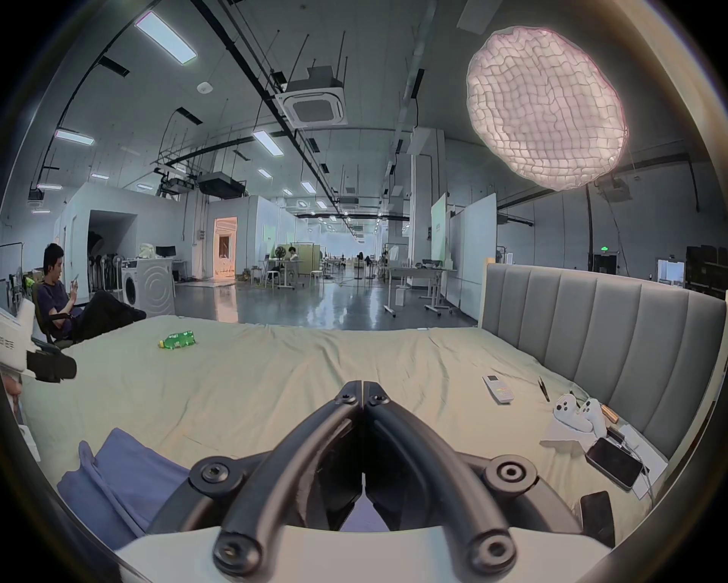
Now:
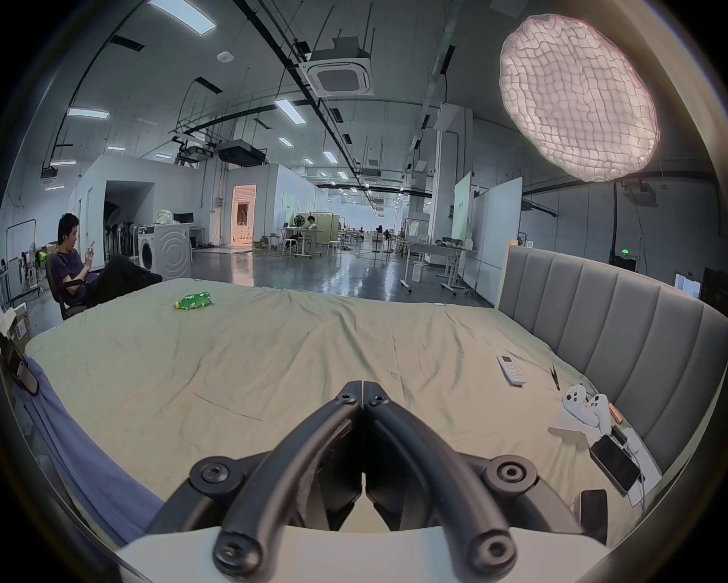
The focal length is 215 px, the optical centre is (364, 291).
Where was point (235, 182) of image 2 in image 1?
[216, 215]
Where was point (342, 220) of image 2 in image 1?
[323, 249]
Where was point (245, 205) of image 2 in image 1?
[226, 237]
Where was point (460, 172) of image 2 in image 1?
[435, 193]
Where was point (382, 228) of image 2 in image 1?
[363, 254]
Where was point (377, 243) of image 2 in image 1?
[358, 270]
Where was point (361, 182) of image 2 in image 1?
[339, 210]
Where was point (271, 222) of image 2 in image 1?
[252, 254]
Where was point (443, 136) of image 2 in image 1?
[417, 159]
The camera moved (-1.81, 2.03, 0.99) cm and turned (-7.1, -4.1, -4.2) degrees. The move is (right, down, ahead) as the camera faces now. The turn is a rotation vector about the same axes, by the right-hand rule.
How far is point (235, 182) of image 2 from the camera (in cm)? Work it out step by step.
Match in image 1: (216, 215)
Lens distortion: too large to triangulate
Estimated depth ≈ 601.7 cm
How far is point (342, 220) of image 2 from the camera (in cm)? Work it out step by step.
Match in image 1: (323, 249)
Lens distortion: small
With the camera's turn undone = (323, 249) rotated by (7.1, 4.1, 4.2) degrees = (342, 219)
Parallax in y = 219 - 220 = -1 px, too small to triangulate
Estimated depth ≈ 692.8 cm
